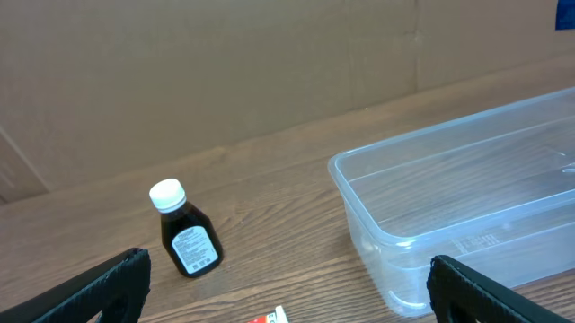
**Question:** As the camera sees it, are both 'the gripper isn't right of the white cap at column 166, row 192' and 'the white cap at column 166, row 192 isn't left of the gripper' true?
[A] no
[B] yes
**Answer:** [A]

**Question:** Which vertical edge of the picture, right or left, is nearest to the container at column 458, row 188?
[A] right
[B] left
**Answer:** [A]

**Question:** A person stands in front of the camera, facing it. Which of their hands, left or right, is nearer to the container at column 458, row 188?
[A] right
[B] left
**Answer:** [B]

